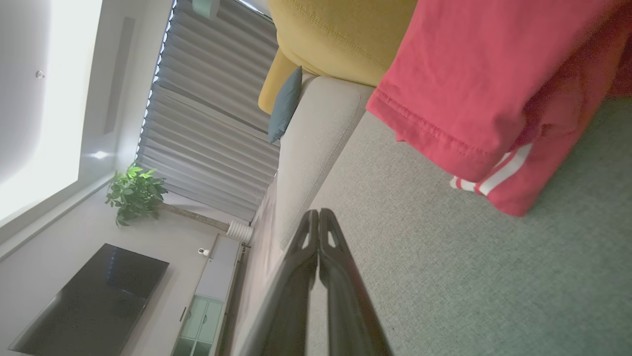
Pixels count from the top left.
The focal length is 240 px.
Q: Estimate how far the surface at (444, 265) lies from the surface at (139, 158) in the physical scene. A rough figure will do. Don't use digits.
A: four hundred seventy centimetres
Q: What's the 3D distance the surface at (172, 244) to the surface at (97, 315)? A rough figure will do. Don't use digits.
A: one hundred twenty-one centimetres
Q: Which of the two, the surface at (444, 265) or the surface at (204, 282), is further from the camera?
A: the surface at (204, 282)
Q: Estimate how far the surface at (204, 282) lies from the surface at (73, 323) in the physical scene. A rough figure will do. Don't use digits.
A: one hundred nine centimetres
